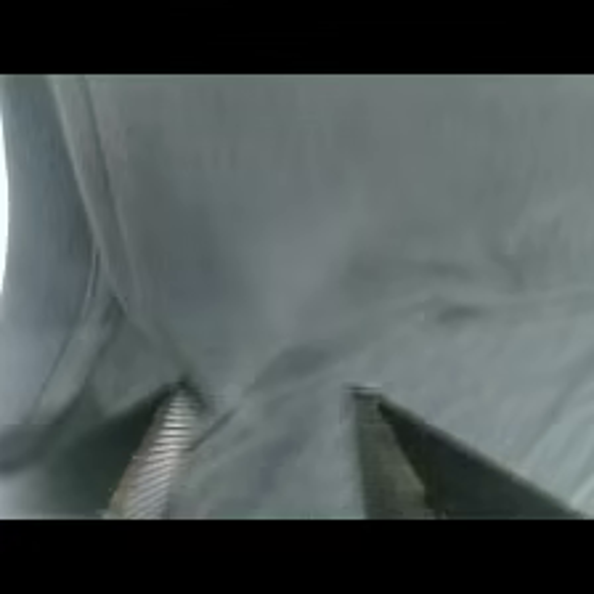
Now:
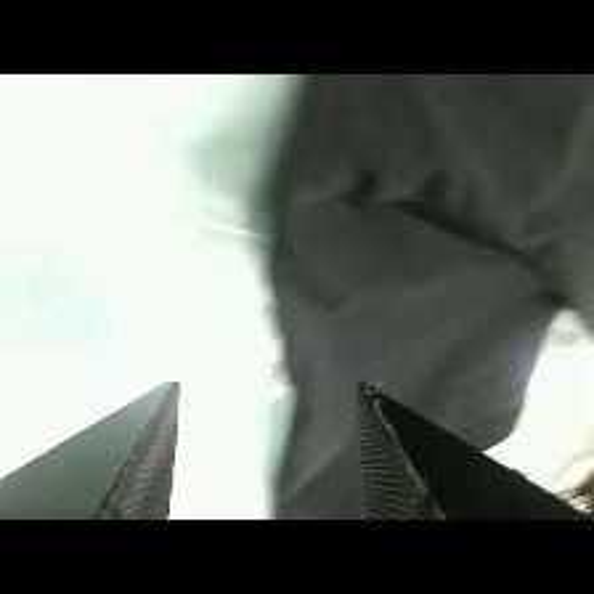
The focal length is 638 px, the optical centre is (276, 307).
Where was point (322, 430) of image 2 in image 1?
out of view
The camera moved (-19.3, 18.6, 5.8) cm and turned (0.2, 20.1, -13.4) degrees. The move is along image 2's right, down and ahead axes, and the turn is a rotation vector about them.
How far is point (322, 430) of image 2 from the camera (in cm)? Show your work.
In image 1: out of view, so can't triangulate
Estimated depth ~ 27.2 cm
